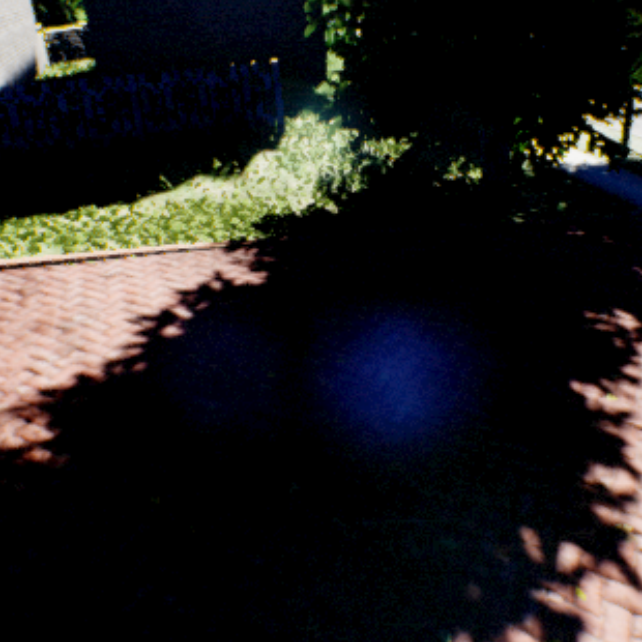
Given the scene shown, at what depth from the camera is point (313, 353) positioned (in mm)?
6769

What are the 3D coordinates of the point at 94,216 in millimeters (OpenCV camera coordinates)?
(-3523, -1700, 10402)

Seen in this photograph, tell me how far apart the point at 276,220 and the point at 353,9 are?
369 cm

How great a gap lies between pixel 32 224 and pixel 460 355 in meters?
6.71

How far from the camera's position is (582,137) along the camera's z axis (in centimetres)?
1543

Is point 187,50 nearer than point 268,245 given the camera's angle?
No

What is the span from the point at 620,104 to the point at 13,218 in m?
9.07

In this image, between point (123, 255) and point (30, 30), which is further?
point (30, 30)

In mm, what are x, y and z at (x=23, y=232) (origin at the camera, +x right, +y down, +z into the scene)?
(-4283, -1341, 9721)

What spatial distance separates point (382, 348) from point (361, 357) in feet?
0.93

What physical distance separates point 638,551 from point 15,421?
4.86 meters

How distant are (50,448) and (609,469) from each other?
440cm

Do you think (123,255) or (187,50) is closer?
(123,255)

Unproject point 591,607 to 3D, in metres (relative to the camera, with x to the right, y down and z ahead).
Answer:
(1.66, 1.71, 4.22)

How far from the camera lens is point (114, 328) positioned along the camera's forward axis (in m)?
7.15

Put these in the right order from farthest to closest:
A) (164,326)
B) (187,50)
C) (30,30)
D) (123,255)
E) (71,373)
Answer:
(30,30), (187,50), (123,255), (164,326), (71,373)

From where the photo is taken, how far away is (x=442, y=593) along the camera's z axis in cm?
428

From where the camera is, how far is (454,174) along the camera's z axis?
12.6 metres

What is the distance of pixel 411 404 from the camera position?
6.03 meters

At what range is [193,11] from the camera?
14029 mm

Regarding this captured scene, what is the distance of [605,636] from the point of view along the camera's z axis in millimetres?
4046

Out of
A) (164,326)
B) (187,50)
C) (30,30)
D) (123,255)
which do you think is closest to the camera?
(164,326)

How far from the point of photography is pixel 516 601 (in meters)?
4.24
